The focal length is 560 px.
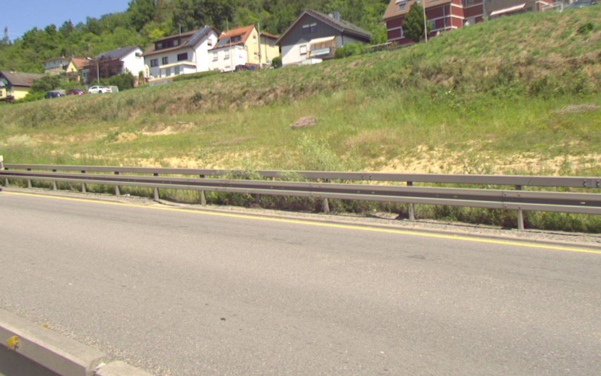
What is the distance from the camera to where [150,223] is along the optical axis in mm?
11260

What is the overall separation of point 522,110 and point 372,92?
47.9ft

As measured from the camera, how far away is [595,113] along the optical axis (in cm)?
2169

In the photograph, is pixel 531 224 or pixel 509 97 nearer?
pixel 531 224

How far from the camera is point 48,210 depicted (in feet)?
45.9

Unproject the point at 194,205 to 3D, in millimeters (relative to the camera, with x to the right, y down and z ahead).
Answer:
(-2845, 445, 14866)

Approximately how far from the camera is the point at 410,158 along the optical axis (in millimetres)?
20661

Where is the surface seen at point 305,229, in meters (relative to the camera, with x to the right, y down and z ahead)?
(0.08, 0.72, 10.11)

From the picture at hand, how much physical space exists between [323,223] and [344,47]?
226 feet

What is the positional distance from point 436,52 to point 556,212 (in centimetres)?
3087

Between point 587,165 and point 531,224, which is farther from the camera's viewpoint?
point 587,165

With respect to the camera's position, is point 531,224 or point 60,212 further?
point 60,212

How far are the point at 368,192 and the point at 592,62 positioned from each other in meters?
22.2

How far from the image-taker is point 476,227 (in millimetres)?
9696

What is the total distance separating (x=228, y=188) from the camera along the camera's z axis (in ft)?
43.8

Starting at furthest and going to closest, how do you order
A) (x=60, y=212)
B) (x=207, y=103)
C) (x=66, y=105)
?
(x=66, y=105), (x=207, y=103), (x=60, y=212)

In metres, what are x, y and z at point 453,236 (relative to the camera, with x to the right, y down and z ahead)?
(2.39, 0.73, 8.96)

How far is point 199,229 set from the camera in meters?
10.4

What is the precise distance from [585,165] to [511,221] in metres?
4.08

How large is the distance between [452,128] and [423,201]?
662 inches

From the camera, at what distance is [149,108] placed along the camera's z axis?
6575 centimetres

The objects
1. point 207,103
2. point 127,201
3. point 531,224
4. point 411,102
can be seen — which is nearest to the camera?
point 531,224

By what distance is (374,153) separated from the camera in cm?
2269
